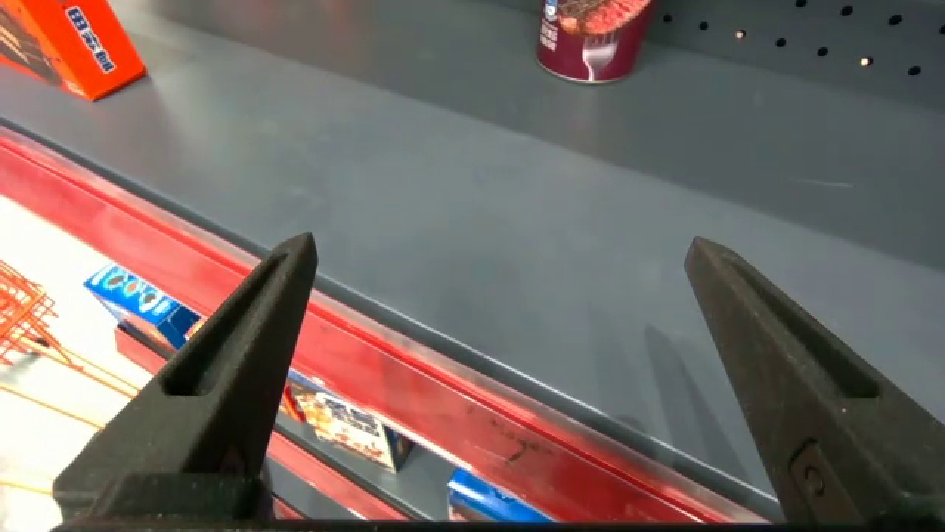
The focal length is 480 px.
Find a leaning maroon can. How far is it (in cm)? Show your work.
Location: (591, 36)
Edge pixels: (539, 42), (641, 42)
Apparent size = 641 - 539 = 102 px
Actual size ≈ 7.3 cm
Distance = focal length · actual size / apparent size = 480 · 7.3 / 102 = 34.4 cm
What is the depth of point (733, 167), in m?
0.289
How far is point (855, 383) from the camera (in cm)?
8.2
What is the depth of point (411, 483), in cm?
56.6
